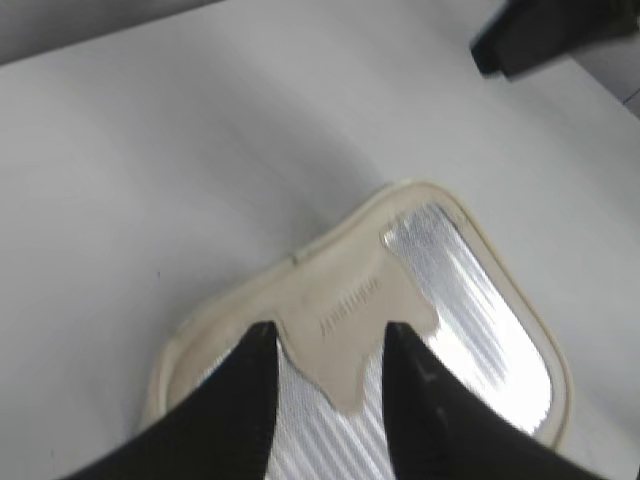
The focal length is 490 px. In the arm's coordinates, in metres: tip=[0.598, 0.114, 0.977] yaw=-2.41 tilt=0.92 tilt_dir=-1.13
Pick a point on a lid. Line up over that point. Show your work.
Lid: pixel (350, 310)
Spot straight below the gripper: (201, 440)
Gap right in the image ≈ 0.038 m
Gap up in the image ≈ 0.042 m
Image right, in the arm's axes = (cos(yaw), sin(yaw)) = (cos(-2.41), sin(-2.41)) = (-0.744, -0.668)
Image up, in the arm's axes = (-sin(yaw), cos(yaw)) = (0.668, -0.744)
Move = gap right × image right + gap up × image up = 0.038 × (-0.744, -0.668) + 0.042 × (0.668, -0.744) = (0.000, -0.057) m
New position = tip + move = (0.598, 0.114) + (0.000, -0.057) = (0.598, 0.057) m
Length of the move = √(0.000² + (-0.057)²) = 0.057 m
Already lined up (within 0.02 m)? 0.057 ≥ 0.02, so no
